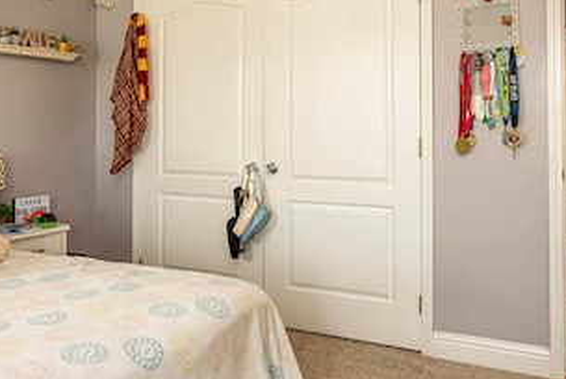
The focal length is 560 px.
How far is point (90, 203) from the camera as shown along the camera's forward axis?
379 cm

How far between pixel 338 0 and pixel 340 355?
6.12 feet

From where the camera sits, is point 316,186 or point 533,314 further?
point 316,186

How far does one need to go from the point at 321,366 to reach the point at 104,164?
2057mm

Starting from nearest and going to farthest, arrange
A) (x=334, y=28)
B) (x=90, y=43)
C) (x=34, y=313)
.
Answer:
(x=34, y=313), (x=334, y=28), (x=90, y=43)

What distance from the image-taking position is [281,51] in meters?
3.20

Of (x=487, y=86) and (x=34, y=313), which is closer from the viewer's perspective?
(x=34, y=313)

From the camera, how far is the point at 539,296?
8.33 ft

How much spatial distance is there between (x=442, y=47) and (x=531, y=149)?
0.66m

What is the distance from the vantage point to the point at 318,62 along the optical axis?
122 inches

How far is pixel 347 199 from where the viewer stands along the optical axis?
9.97 ft

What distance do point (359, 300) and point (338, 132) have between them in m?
0.92

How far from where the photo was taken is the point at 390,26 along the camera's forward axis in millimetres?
2885

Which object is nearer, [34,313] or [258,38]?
[34,313]

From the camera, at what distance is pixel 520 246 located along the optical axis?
2580mm

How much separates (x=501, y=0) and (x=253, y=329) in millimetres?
1943

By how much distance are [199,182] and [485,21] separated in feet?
6.14

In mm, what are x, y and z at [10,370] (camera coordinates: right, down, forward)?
(-541, 361, 1144)

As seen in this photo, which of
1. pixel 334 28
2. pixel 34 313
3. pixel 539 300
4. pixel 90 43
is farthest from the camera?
pixel 90 43

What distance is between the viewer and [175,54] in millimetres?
3566

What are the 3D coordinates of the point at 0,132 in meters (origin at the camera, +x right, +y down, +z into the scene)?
(-1.55, -0.31, 3.21)

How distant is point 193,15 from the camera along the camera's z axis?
3.48 meters

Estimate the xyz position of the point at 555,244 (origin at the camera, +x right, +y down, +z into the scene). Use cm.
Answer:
(124, 25, 249)
